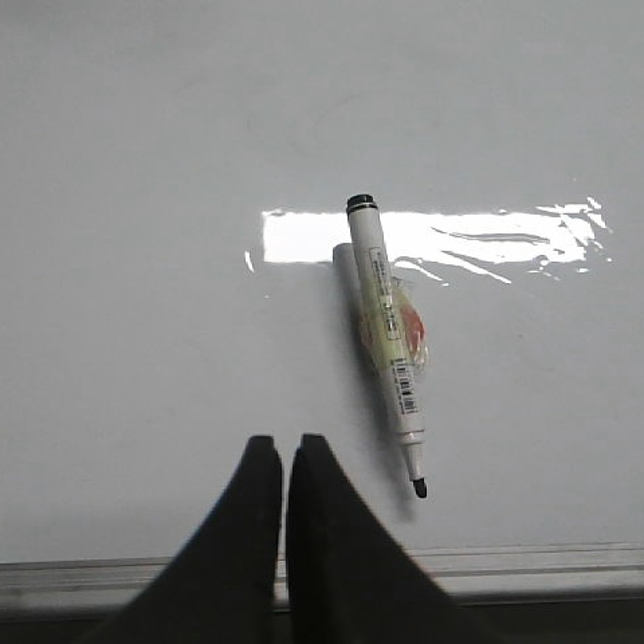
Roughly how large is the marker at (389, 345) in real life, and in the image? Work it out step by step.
Physical size ≈ 13.7 cm
Edges: (355, 197), (424, 496)
Apparent size = √((424 − 355)² + (496 − 197)²) = 307 px
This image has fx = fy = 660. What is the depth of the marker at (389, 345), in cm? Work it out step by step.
Distance = focal length × physical size / apparent size = 660 × 13.7 / 307 = 29.5 cm
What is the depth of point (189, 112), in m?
0.357
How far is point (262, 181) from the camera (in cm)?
34.4
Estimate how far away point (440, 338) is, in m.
0.319
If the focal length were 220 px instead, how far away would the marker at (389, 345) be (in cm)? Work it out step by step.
Distance = focal length × physical size / apparent size = 220 × 13.7 / 307 = 9.8 cm
